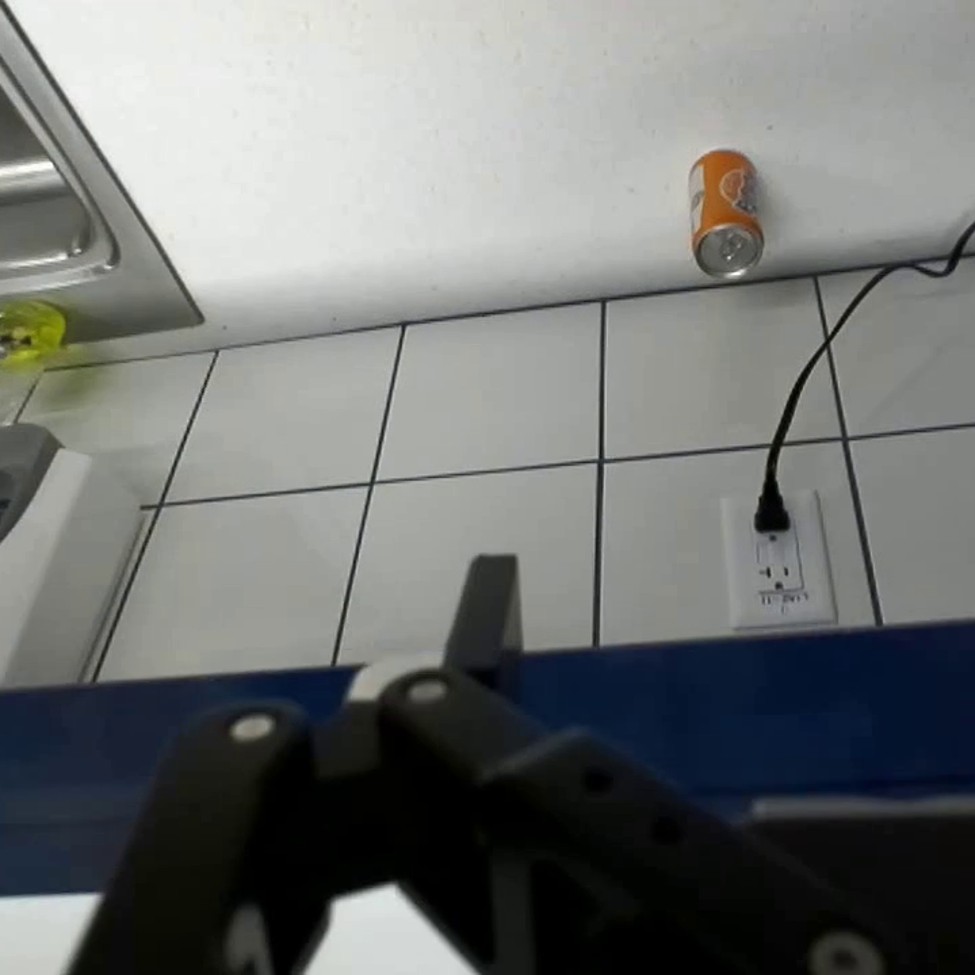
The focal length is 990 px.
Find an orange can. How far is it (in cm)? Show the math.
Pixel: (719, 180)
Edge pixels: (722, 149), (729, 277)
Apparent span = √((729 - 722)² + (277 - 149)²) = 128 px
Actual span ≈ 10.6 cm
Depth = focal length · actual span / apparent span = 990 · 10.6 / 128 = 82.0 cm
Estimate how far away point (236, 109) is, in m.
0.812
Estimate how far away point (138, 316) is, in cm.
99.4
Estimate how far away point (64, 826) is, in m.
0.326
